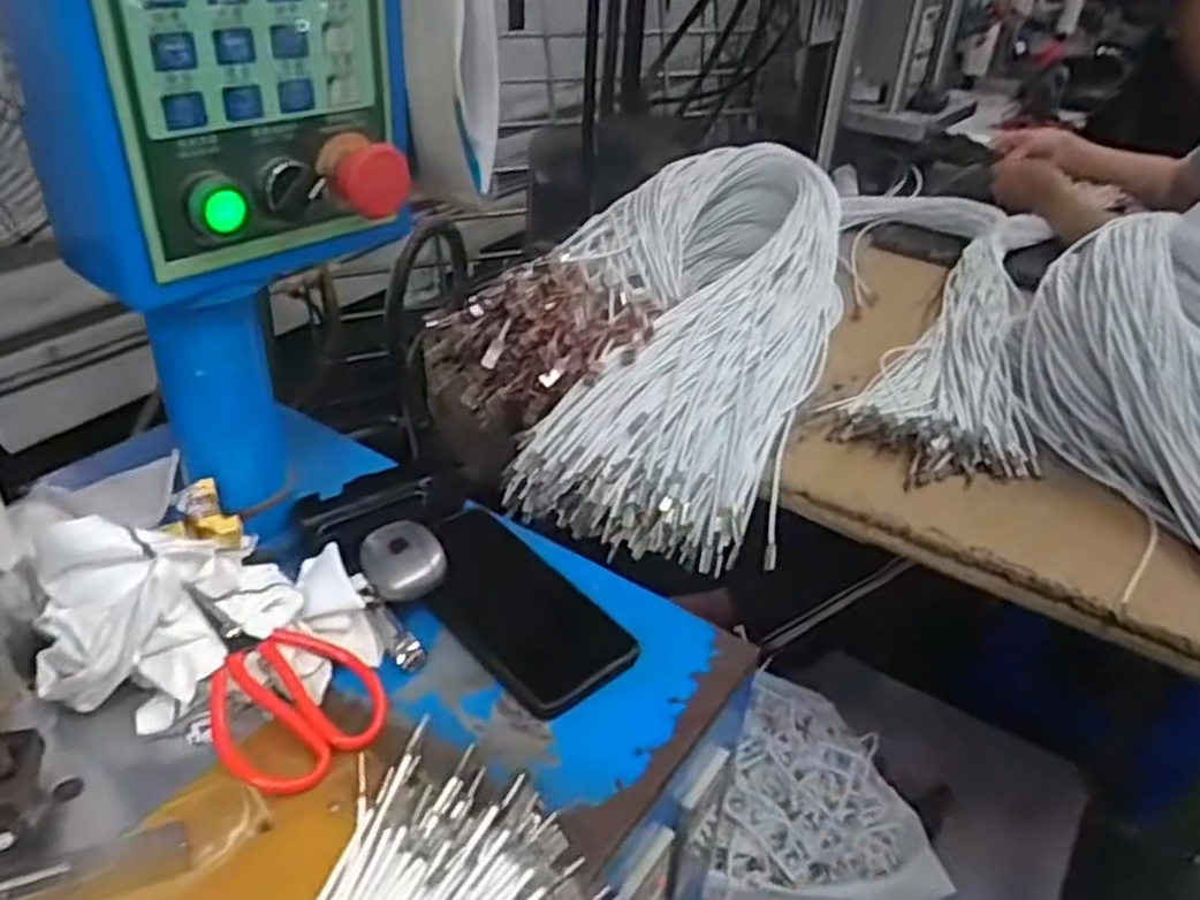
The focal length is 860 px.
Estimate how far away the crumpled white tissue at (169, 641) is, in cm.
46.8
